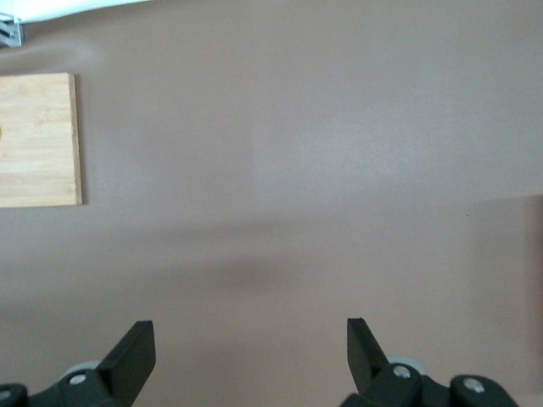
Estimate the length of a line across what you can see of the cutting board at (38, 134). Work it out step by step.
Actual size ~ 23.9 cm
Edge pixels: (36, 74), (41, 206)
Size in the image = sqrt((41 - 36)**2 + (206 - 74)**2) = 132 px
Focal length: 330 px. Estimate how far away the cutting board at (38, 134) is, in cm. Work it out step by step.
Depth = focal length * actual size / size in the image = 330 * 23.9 / 132 = 59.7 cm
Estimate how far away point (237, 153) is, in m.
0.576
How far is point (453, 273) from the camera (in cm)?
55.4
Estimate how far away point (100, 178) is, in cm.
60.3
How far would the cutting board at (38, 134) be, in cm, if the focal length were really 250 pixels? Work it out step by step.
Depth = focal length * actual size / size in the image = 250 * 23.9 / 132 = 45.3 cm
